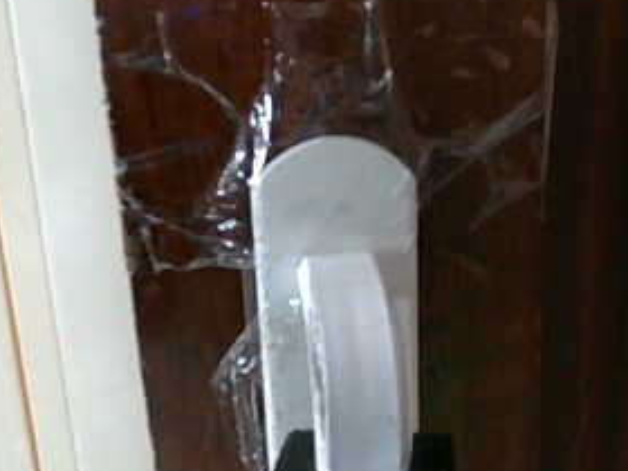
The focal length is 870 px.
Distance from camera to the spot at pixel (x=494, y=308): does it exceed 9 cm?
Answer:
yes
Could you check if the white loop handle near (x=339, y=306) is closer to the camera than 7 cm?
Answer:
no
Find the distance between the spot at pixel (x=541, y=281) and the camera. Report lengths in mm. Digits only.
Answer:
173
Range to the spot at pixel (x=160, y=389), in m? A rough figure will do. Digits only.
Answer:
0.18
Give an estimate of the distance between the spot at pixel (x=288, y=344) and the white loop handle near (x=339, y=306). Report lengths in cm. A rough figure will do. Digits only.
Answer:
2
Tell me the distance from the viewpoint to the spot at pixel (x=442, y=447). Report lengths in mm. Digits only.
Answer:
152
